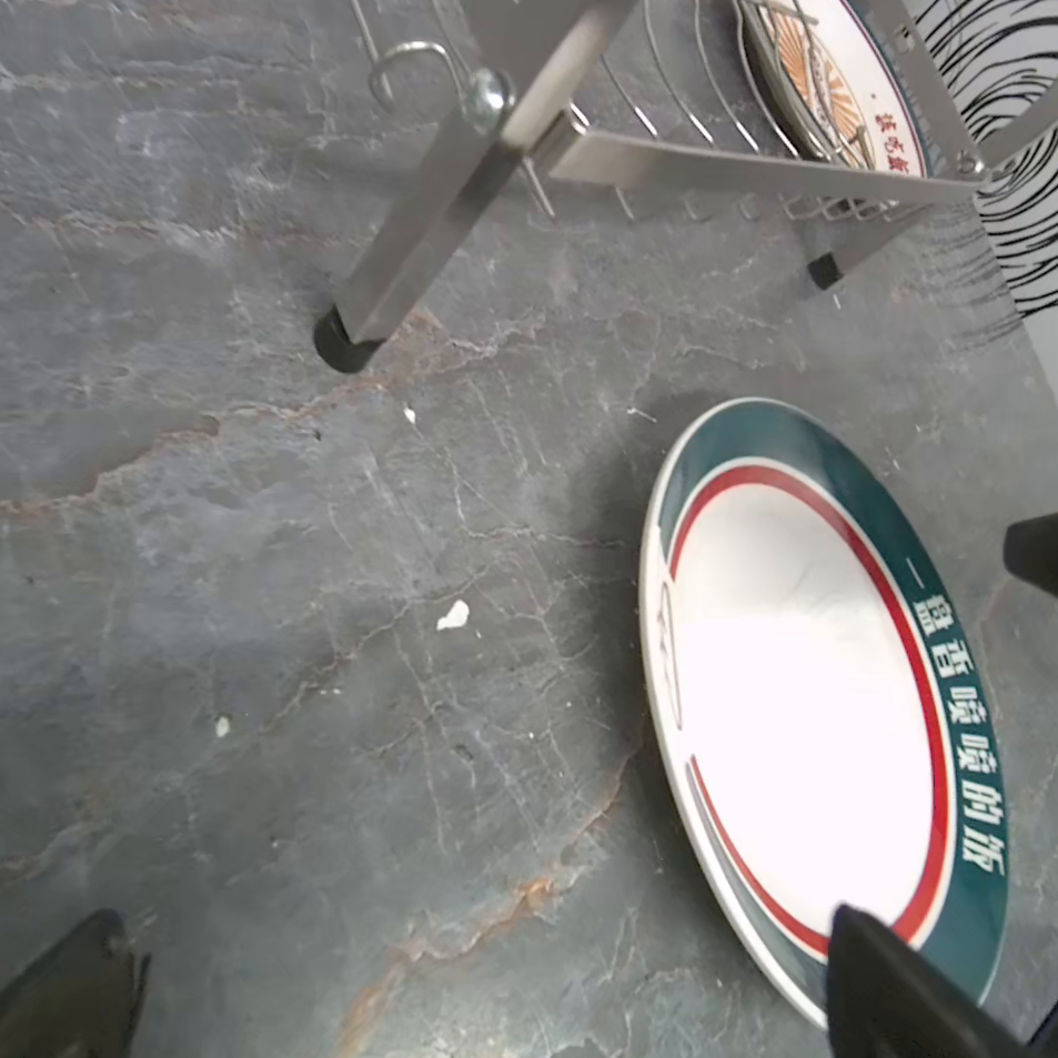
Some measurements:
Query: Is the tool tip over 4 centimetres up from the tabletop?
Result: yes
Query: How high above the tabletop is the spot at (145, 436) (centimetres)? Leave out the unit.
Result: 0.0
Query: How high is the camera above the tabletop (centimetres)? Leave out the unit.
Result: 16.0
